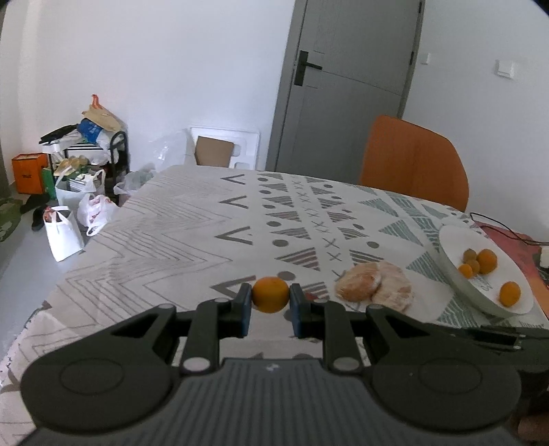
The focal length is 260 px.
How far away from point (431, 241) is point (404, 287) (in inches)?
7.14

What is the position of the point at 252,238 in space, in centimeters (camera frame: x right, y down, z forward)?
(-2.5, 1.0, 30.4)

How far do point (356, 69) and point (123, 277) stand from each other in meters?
1.733

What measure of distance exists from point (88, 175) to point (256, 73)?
1.221 m

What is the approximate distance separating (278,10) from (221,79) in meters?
0.597

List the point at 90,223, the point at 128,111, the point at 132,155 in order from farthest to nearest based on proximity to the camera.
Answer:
the point at 132,155 > the point at 128,111 > the point at 90,223

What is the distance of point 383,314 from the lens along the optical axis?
8.9cm

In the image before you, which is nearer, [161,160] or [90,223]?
[90,223]

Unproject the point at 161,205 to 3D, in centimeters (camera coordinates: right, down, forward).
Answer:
(-15.7, -3.4, 33.6)

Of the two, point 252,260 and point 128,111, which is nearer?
point 252,260

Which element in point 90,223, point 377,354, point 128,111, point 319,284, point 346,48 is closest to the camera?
point 377,354

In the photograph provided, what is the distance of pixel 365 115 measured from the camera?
5.082ft

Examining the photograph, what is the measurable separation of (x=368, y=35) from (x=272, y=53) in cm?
65.3

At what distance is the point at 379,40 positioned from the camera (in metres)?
1.246

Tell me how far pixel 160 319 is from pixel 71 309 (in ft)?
0.559

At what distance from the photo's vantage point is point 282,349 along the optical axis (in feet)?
0.626

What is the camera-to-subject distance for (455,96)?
100.3cm

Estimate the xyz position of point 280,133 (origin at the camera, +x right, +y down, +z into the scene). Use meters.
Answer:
(0.052, -0.630, 1.603)

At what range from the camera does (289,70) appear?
1.370 meters

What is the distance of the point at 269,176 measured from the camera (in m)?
0.474

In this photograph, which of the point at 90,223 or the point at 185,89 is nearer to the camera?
the point at 90,223

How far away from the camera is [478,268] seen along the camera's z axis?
29.4 centimetres

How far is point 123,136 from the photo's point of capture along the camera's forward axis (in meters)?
1.449
